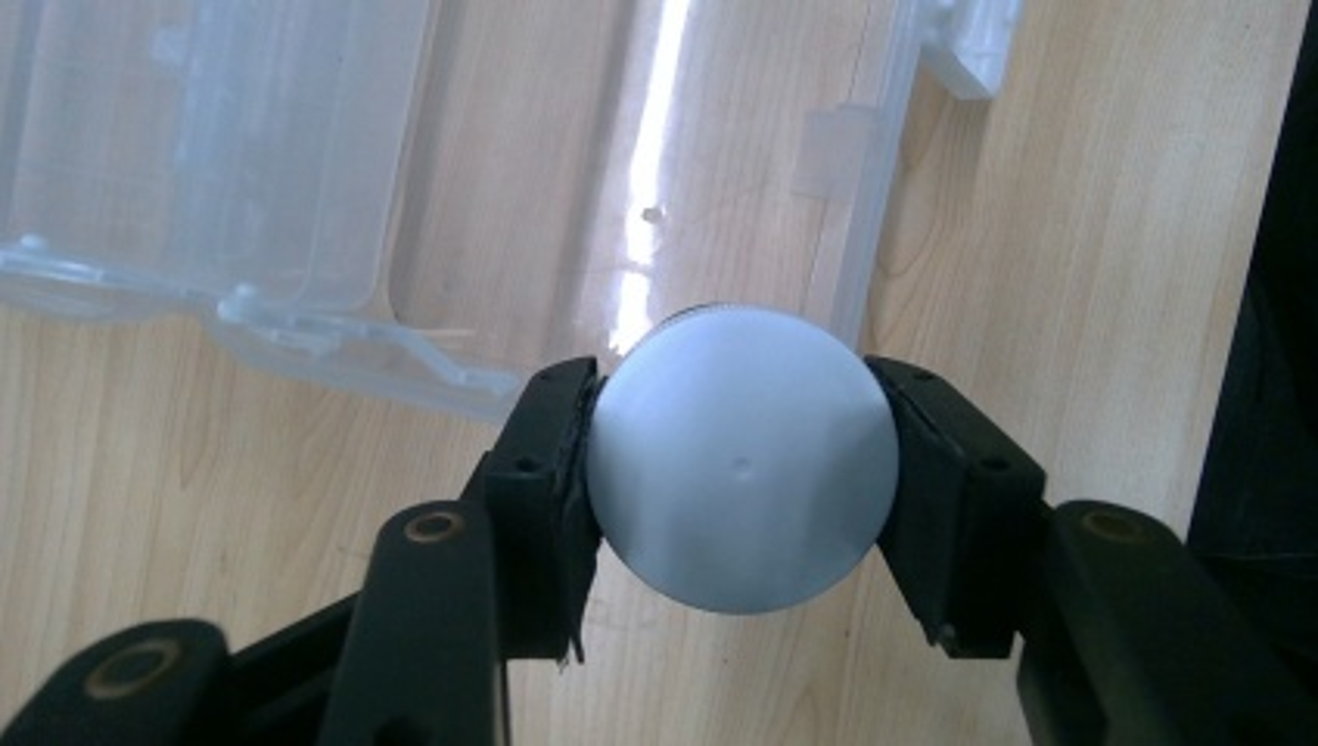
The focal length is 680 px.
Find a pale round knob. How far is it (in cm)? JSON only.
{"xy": [744, 433], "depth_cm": 8.5}
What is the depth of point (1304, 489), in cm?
32.5
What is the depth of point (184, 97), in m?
0.296
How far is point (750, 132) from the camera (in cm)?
26.6
